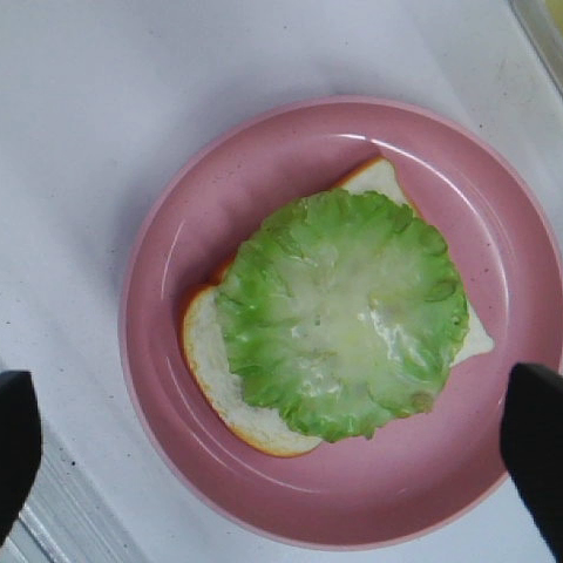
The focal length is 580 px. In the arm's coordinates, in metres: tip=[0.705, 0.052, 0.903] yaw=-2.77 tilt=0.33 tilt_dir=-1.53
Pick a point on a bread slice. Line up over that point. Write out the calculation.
Bread slice: pixel (205, 353)
Where the gripper would land: (229, 311)
Offset right in the image ~ -0.010 m
Offset up in the image ~ -0.020 m
Image right, in the arm's axes = (cos(yaw), sin(yaw)) = (cos(-2.77), sin(-2.77)) = (-0.932, -0.363)
Image up, in the arm's axes = (-sin(yaw), cos(yaw)) = (0.363, -0.932)
Move = offset right * image right + offset up * image up = -0.010 * (-0.932, -0.363) + (-0.020) * (0.363, -0.932) = (0.002, 0.022) m
Goal = tip + move = (0.705, 0.052) + (0.002, 0.022) = (0.707, 0.074) m
Length of the move = sqrt(0.002**2 + 0.022**2) = 0.022 m
Lined up to begin with (within 0.02 m)? 0.022 >= 0.02, so no
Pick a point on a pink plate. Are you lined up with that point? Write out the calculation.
Pink plate: pixel (150, 270)
Where the gripper would land: (229, 311)
Offset right in the image ~ -0.035 m
Offset up in the image ~ 0.017 m
Image right, in the arm's axes = (cos(yaw), sin(yaw)) = (cos(-2.77), sin(-2.77)) = (-0.932, -0.363)
Image up, in the arm's axes = (-sin(yaw), cos(yaw)) = (0.363, -0.932)
Move = offset right * image right + offset up * image up = -0.035 * (-0.932, -0.363) + 0.017 * (0.363, -0.932) = (0.039, -0.003) m
Goal = tip + move = (0.705, 0.052) + (0.039, -0.003) = (0.744, 0.049) m
Length of the move = sqrt(0.039**2 + (-0.003)**2) = 0.039 m
Lined up (within 0.02 m)? 0.039 >= 0.02, so no
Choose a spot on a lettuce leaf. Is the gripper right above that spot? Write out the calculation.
Lettuce leaf: pixel (343, 312)
Where the gripper would land: (229, 311)
Offset right in the image ~ 0.053 m
Offset up in the image ~ 0.000 m
Image right, in the arm's axes = (cos(yaw), sin(yaw)) = (cos(-2.77), sin(-2.77)) = (-0.932, -0.363)
Image up, in the arm's axes = (-sin(yaw), cos(yaw)) = (0.363, -0.932)
Move = offset right * image right + offset up * image up = 0.053 * (-0.932, -0.363) + 0.000 * (0.363, -0.932) = (-0.049, -0.019) m
Goal = tip + move = (0.705, 0.052) + (-0.049, -0.019) = (0.656, 0.033) m
Length of the move = sqrt((-0.049)**2 + (-0.019)**2) = 0.053 m
Lined up (within 0.02 m)? 0.053 >= 0.02, so no
